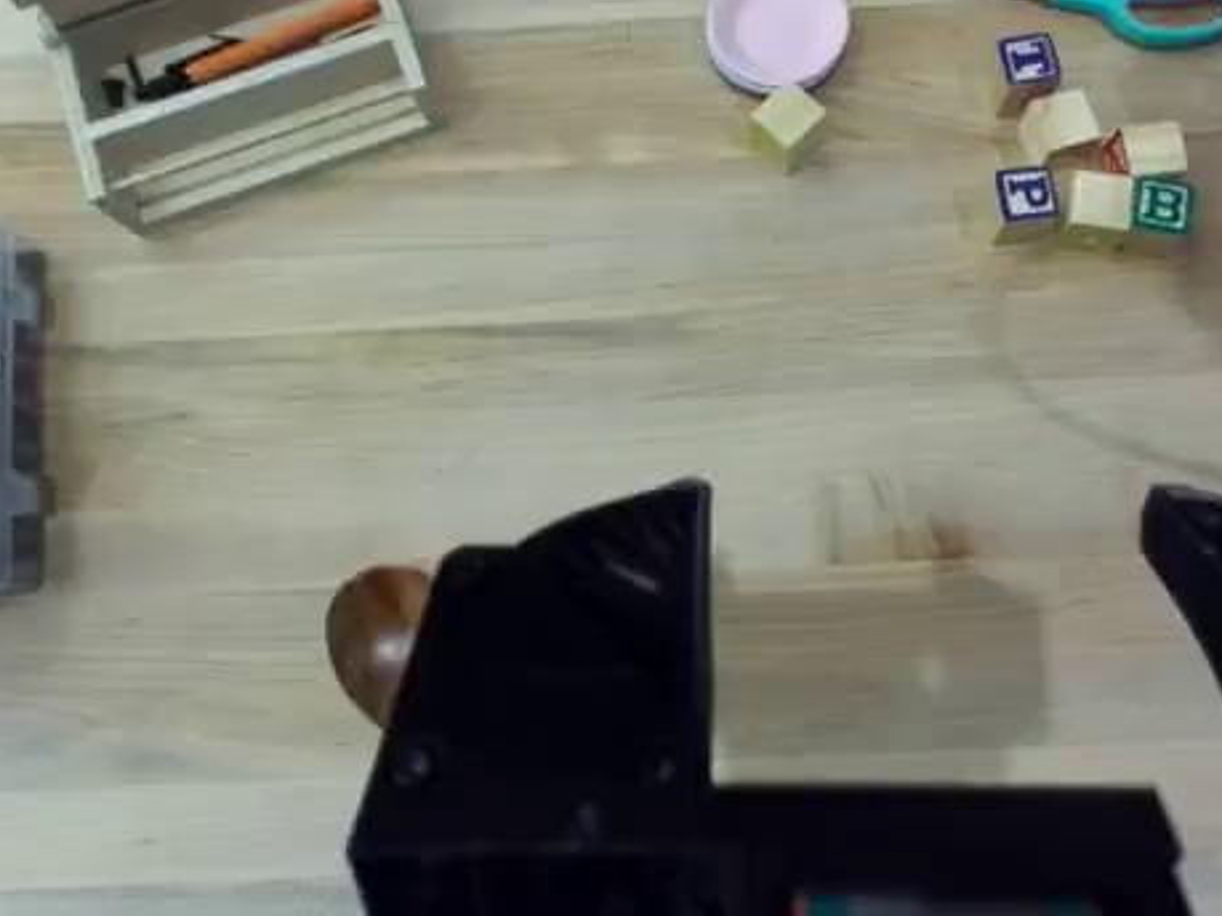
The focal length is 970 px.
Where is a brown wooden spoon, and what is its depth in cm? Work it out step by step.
Position in the image: (379, 605)
Edges: (349, 696), (389, 569)
Size in pixels = sqrt((389 - 349)^2 + (696 - 569)^2) = 133 px
Physical size: about 6.3 cm
Distance from the camera = focal length * physical size / size in pixels = 970 * 6.3 / 133 = 45.9 cm
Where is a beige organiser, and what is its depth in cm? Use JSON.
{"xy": [177, 153], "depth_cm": 54.9}
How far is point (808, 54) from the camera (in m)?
0.55
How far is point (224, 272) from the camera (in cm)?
54.2
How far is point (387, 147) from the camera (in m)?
0.56
